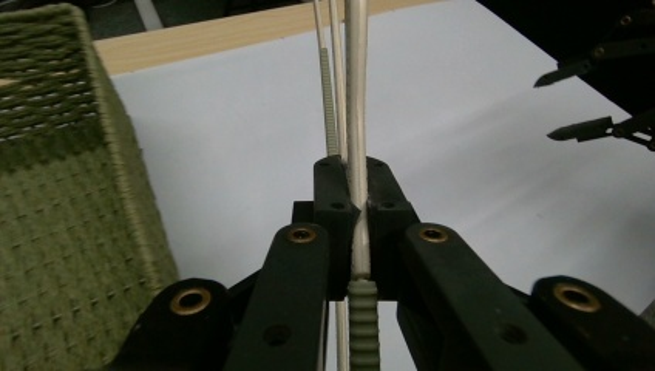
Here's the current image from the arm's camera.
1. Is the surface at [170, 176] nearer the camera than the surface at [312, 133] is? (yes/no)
Yes.
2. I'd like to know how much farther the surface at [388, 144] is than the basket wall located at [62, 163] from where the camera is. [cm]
Roughly 7.9 centimetres.
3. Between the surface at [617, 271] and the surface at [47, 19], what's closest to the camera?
The surface at [47, 19].
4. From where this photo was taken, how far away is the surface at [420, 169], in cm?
Roughly 37.8 centimetres.
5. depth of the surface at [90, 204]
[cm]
Roughly 29.3 centimetres.
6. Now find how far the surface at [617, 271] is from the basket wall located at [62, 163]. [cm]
Roughly 56.0 centimetres.
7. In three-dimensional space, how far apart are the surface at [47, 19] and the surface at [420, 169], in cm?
Roughly 36.1 centimetres.
